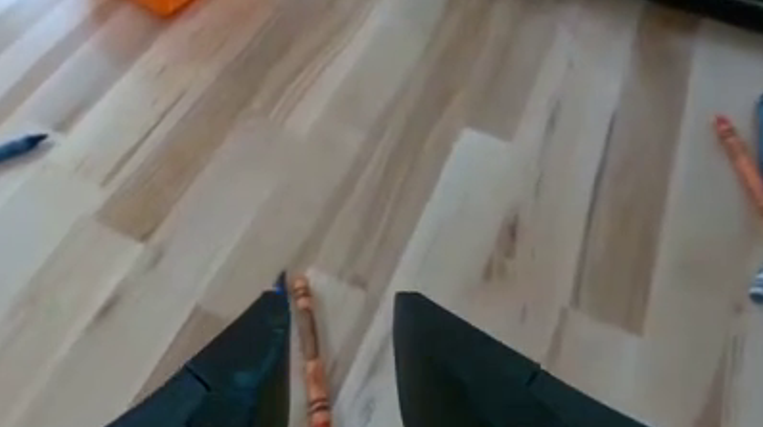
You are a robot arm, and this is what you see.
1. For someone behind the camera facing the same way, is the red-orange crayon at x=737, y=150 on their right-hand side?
yes
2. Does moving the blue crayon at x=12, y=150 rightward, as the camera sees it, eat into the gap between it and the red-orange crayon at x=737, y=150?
yes
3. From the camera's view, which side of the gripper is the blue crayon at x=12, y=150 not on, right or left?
right
